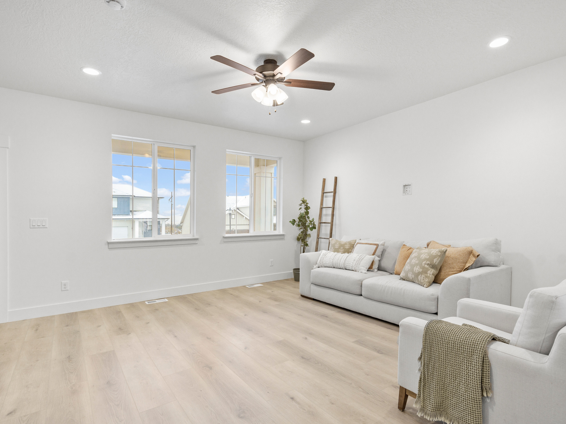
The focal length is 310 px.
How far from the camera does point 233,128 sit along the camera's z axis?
507cm

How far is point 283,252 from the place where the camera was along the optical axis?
5.68m

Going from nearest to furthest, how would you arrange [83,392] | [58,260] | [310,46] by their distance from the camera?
[83,392], [310,46], [58,260]

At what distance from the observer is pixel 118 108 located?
13.5 feet

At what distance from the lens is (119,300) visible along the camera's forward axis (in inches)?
161

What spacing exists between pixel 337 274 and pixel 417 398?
2.22 metres

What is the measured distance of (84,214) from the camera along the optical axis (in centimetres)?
393

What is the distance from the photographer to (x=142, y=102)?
3.89 metres

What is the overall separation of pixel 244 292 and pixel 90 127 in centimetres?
303

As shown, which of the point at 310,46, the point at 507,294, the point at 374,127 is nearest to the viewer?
the point at 310,46

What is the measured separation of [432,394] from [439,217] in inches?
101

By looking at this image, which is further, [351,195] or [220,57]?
[351,195]

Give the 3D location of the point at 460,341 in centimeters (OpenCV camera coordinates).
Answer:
(90, 65, 154)

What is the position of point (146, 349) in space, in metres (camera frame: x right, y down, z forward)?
(-1.19, 1.20, 2.73)

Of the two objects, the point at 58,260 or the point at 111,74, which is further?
the point at 58,260

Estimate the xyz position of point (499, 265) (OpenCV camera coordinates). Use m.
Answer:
(2.17, 0.53, 3.06)

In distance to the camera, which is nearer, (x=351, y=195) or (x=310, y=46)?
(x=310, y=46)

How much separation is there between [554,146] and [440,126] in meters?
1.16

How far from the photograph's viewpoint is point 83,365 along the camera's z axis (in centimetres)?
246

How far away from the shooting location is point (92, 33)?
241 cm

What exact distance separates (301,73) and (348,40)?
26.7 inches

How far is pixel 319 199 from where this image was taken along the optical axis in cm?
555

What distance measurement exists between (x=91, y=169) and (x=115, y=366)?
2571mm
